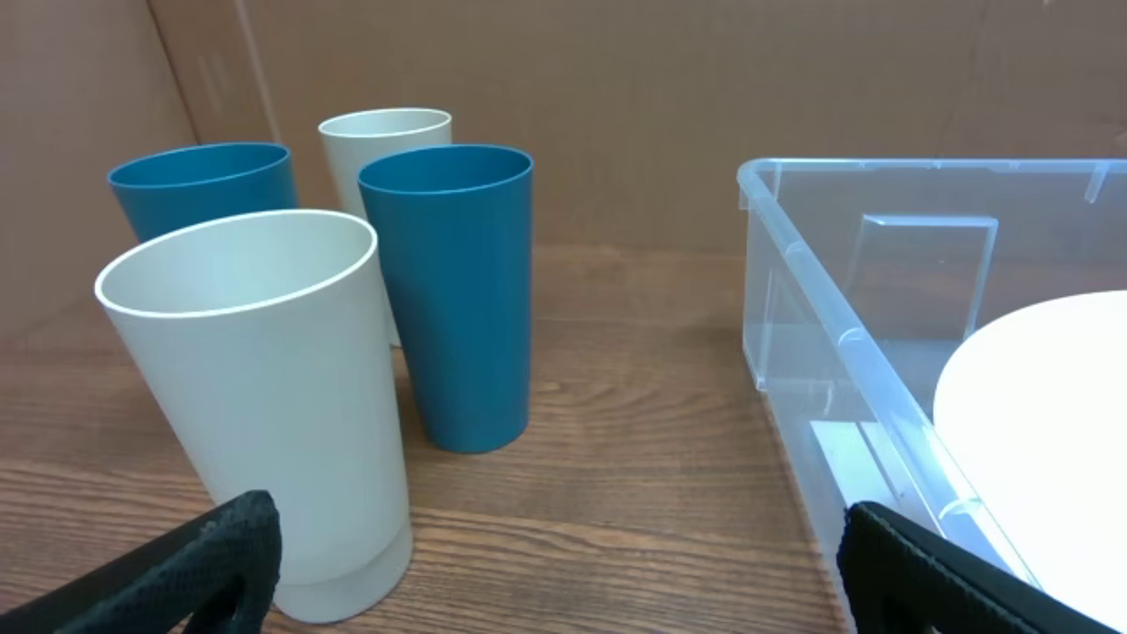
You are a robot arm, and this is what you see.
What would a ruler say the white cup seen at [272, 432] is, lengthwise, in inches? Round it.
7 inches
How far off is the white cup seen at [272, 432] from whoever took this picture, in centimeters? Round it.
19 centimeters
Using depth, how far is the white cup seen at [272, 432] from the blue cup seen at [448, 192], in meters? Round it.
0.12 meters
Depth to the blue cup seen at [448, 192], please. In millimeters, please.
255 millimeters
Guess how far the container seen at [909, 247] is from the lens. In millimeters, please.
402 millimeters
